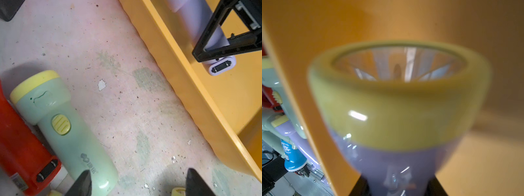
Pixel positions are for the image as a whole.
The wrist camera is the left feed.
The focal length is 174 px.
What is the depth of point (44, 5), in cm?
21.9
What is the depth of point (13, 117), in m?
0.153
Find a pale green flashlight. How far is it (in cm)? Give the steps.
Pixel: (67, 135)
Endpoints: (27, 79), (113, 187)
Apparent size = sqrt((113 - 27)^2 + (187 - 79)^2) = 138 px
Physical size ≈ 12.1 cm
Distance from the camera = focal length * physical size / apparent size = 174 * 12.1 / 138 = 15.3 cm
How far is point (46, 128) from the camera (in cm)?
15.5
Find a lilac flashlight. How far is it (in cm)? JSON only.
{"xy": [189, 1], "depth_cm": 20.3}
